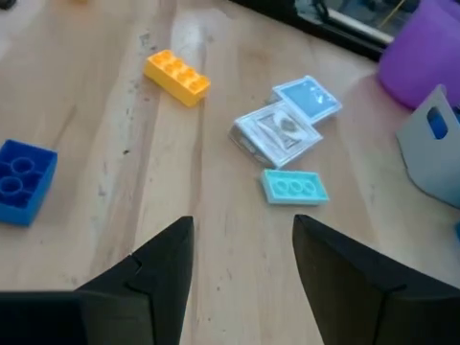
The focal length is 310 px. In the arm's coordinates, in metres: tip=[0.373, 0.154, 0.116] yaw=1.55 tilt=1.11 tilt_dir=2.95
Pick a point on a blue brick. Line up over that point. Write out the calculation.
Blue brick: pixel (5, 196)
Going straight down, the gripper lands at: (169, 321)
Offset right in the picture ≈ -0.108 m
Offset up in the picture ≈ 0.050 m
Picture right, in the arm's axes = (cos(yaw), sin(yaw)) = (cos(1.55), sin(1.55)) = (0.021, 1.000)
Picture up, in the arm's axes = (-sin(yaw), cos(yaw)) = (-1.000, 0.021)
Move = offset right · picture right + offset up · picture up = -0.108 · (0.021, 1.000) + 0.050 · (-1.000, 0.021) = (-0.052, -0.107) m
New position = tip + move = (0.373, 0.154) + (-0.052, -0.107) = (0.321, 0.047) m
Length of the move = √((-0.052)² + (-0.107)²) = 0.119 m
Lined up to begin with (within 0.02 m)? 0.119 ≥ 0.02, so no
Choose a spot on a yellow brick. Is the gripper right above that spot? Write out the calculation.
Yellow brick: pixel (167, 70)
Going straight down, the gripper lands at: (169, 321)
Offset right in the picture ≈ -0.031 m
Offset up in the picture ≈ 0.225 m
Picture right, in the arm's axes = (cos(yaw), sin(yaw)) = (cos(1.55), sin(1.55)) = (0.021, 1.000)
Picture up, in the arm's axes = (-sin(yaw), cos(yaw)) = (-1.000, 0.021)
Move = offset right · picture right + offset up · picture up = -0.031 · (0.021, 1.000) + 0.225 · (-1.000, 0.021) = (-0.226, -0.026) m
New position = tip + move = (0.373, 0.154) + (-0.226, -0.026) = (0.147, 0.128) m
Length of the move = √((-0.226)² + (-0.026)²) = 0.227 m
Lined up (within 0.02 m)? 0.227 ≥ 0.02, so no
